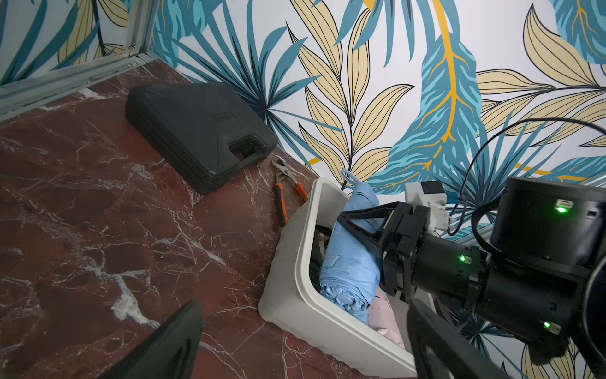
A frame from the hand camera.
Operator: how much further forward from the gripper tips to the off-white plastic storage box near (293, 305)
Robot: 4.1 inches
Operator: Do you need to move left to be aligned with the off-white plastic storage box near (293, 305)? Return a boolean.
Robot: True
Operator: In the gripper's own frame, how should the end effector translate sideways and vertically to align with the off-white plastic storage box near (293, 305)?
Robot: 0.4 inches to the left, 5.6 inches down
